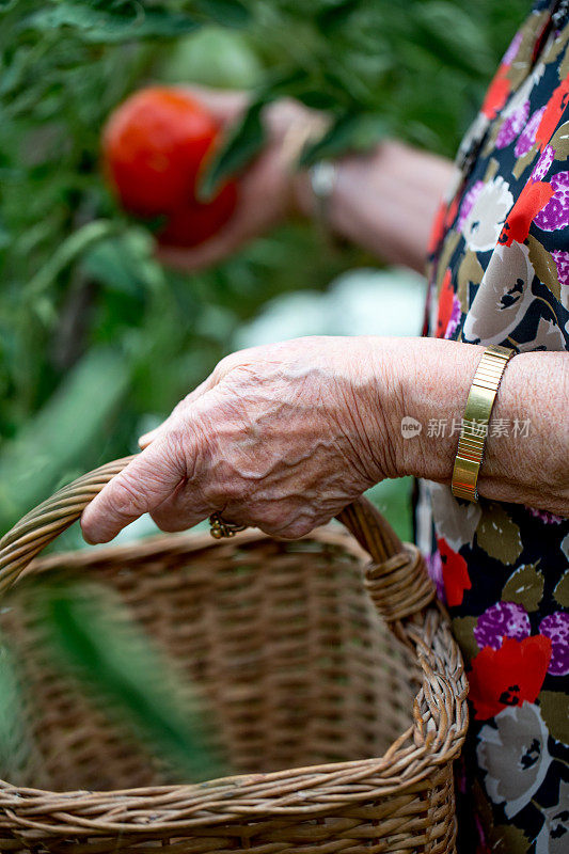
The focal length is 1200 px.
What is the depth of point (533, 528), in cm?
51.2
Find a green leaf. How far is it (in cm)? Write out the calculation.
Location: (126, 673)
Opposite edges: (45, 585), (216, 775)
Span in the image = √((216 - 45)² + (775 - 585)²) = 256 px
Real span ≈ 8.1 cm
Distance = focal length × real span / span in the image = 1200 × 8.1 / 256 = 38.0 cm
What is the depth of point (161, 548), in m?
0.607
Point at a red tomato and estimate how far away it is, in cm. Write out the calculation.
Location: (166, 162)
Opposite edges: (137, 92), (198, 242)
Span in the image = √((198 - 137)² + (242 - 92)²) = 162 px
Real span ≈ 9.5 cm
Distance = focal length × real span / span in the image = 1200 × 9.5 / 162 = 70.4 cm
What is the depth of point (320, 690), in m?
0.641
